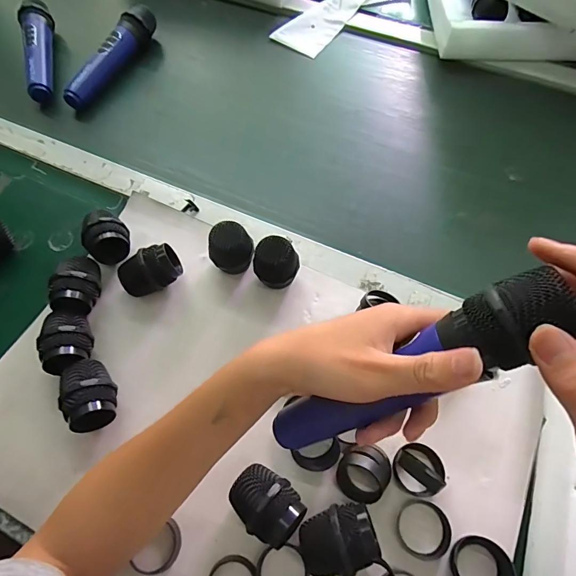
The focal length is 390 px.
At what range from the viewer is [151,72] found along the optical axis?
2.043ft

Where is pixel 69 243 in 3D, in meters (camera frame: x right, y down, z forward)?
(-0.264, -0.054, 0.469)

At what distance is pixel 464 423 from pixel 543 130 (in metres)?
0.453

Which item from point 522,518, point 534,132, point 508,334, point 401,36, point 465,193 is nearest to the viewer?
point 508,334

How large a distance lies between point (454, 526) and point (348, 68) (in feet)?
2.048

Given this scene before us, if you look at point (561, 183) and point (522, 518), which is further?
point (561, 183)

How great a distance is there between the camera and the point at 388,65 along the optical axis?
0.624 meters

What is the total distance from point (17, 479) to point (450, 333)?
0.410 meters

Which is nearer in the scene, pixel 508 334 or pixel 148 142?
pixel 508 334

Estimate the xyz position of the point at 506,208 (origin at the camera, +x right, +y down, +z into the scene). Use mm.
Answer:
(273, -99, 485)

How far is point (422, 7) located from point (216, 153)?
1.622 ft

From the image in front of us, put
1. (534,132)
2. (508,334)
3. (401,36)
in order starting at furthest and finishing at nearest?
1. (401,36)
2. (534,132)
3. (508,334)

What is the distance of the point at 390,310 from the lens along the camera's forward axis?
0.251 m

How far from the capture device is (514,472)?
36.0 cm

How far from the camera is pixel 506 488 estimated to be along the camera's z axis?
35.2 centimetres

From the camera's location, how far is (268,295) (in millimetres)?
434

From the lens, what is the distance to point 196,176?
1.706ft

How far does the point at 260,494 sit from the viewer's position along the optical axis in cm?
31.6

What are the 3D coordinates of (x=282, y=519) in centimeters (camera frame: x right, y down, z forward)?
(-0.4, 18.1, 30.4)

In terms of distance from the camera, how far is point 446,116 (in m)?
0.587

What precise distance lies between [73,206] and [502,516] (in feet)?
1.855

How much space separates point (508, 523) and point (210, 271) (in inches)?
14.72
